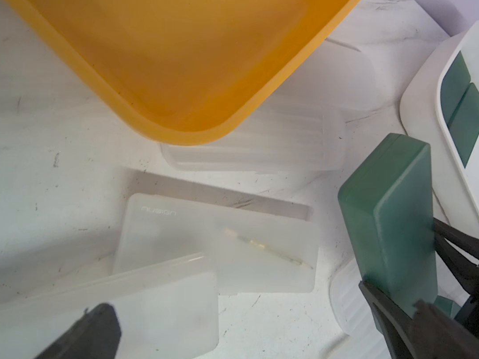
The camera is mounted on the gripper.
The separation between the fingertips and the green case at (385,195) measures 4.8 in.
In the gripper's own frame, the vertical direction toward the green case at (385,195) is down.
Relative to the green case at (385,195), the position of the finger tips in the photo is lower.
